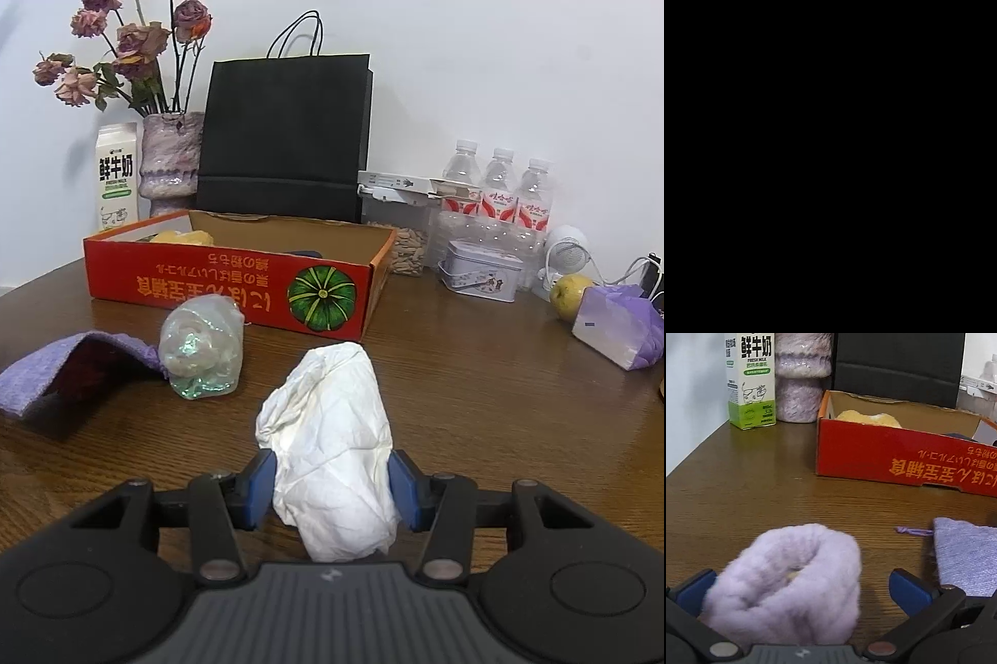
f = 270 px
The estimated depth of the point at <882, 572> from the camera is 20 cm.
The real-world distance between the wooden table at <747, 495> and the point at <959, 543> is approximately 21 cm.
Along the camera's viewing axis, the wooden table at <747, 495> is 28 cm out.
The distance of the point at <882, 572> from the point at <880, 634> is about 5 cm.
